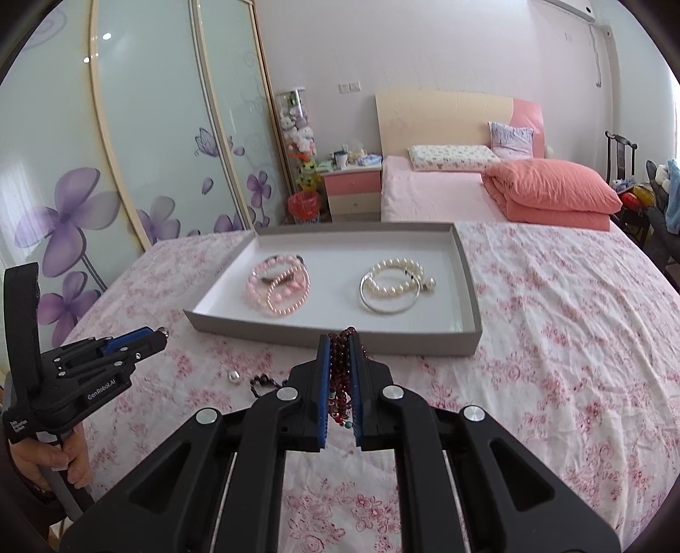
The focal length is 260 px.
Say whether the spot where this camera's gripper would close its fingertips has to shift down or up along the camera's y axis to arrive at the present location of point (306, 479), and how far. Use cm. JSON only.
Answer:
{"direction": "down", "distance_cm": 11.4}

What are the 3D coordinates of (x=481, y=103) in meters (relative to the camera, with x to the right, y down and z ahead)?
(1.146, -1.393, 1.548)

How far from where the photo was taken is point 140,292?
0.400 m

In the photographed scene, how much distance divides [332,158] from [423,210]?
4.178ft

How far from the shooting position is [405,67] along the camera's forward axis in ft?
5.114

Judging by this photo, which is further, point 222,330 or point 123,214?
point 123,214

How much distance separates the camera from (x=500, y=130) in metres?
1.539

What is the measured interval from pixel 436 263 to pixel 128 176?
1161mm

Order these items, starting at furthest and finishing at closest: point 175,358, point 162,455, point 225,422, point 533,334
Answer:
point 175,358
point 533,334
point 225,422
point 162,455

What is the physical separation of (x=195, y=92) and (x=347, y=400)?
167.0 centimetres

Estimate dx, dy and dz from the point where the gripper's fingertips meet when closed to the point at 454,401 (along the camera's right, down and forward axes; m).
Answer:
(0.094, 0.067, 0.054)

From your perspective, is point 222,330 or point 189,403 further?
point 222,330

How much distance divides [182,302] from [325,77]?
2.171 meters

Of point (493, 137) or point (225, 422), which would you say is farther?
point (493, 137)

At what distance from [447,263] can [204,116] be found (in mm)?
1555

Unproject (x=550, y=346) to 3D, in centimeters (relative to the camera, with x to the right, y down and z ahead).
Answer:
(21.2, 7.1, 19.4)

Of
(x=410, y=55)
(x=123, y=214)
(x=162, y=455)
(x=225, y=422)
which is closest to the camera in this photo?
(x=162, y=455)

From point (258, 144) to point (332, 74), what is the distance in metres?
0.867

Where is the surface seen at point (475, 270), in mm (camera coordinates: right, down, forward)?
(178, -8, 310)

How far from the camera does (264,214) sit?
1909 mm

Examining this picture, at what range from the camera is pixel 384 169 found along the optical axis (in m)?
1.768

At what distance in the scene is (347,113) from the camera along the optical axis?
74.44 inches

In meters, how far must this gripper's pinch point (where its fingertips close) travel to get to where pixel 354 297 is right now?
0.177

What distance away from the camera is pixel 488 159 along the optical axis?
1452mm

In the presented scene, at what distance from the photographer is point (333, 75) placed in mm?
1697

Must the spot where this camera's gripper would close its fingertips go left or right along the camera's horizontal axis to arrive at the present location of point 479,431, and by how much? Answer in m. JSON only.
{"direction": "right", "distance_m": 0.036}

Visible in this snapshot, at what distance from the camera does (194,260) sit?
1.510 ft
